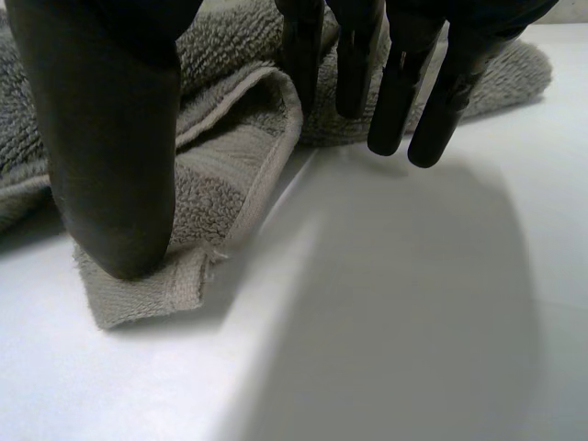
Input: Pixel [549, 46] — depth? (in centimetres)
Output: 36.7
